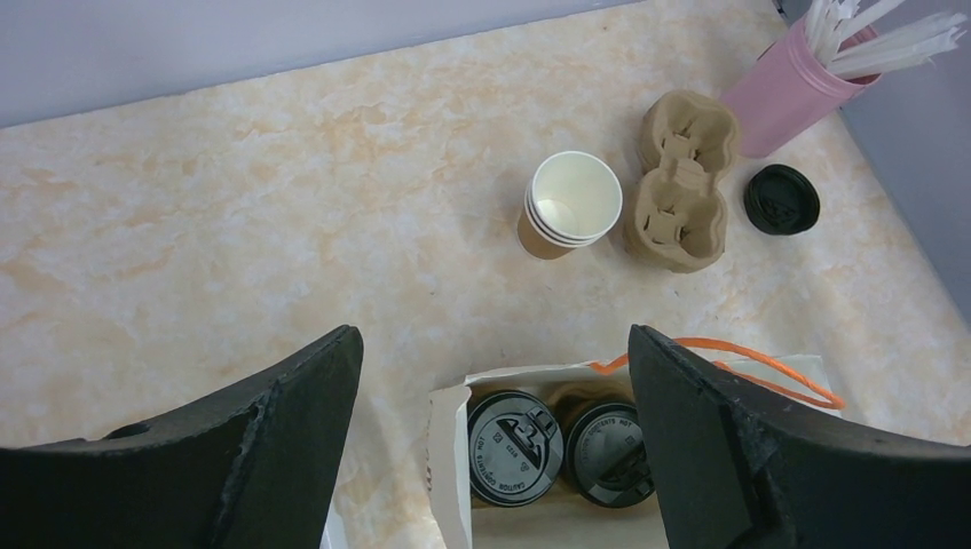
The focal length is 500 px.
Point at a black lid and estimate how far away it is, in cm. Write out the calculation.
Pixel: (780, 193)
Endpoints: (744, 200), (819, 200)
Apparent size = 819 - 744 = 75 px
Real size: about 9.7 cm
Depth = focal length * real size / apparent size = 500 * 9.7 / 75 = 64.7 cm
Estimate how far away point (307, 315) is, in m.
0.50
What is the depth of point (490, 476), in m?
0.38
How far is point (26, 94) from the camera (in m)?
0.48
